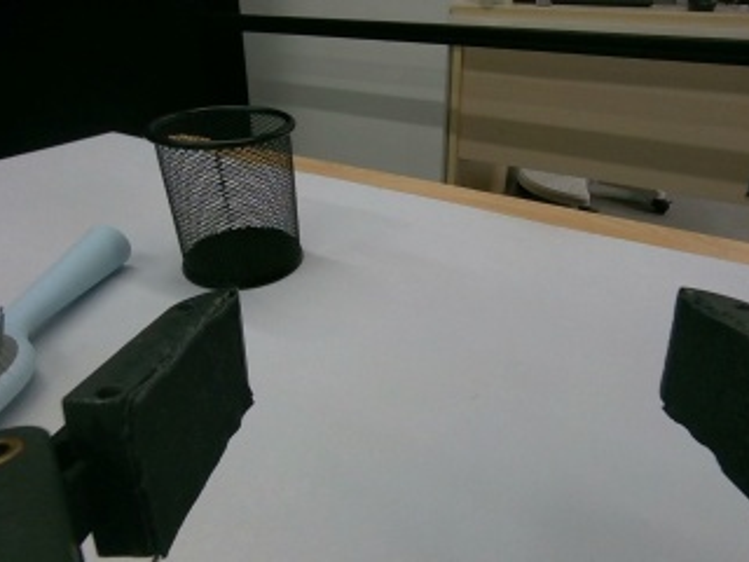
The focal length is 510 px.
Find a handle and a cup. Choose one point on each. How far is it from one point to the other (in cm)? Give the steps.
Handle: pixel (97, 254), depth ≈ 32.8 cm
Cup: pixel (221, 146), depth ≈ 28.1 cm
Gap in the image plane ≈ 11.4 cm
Depth gap = 32.8 − 28.1 = 4.7 cm
Straight-line distance = √(gap in the image plane² + depth gap²) = √(11.4² + 4.7²) = 12.3 cm
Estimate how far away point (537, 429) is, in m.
0.230
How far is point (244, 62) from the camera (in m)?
1.520
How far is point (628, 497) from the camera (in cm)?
20.0
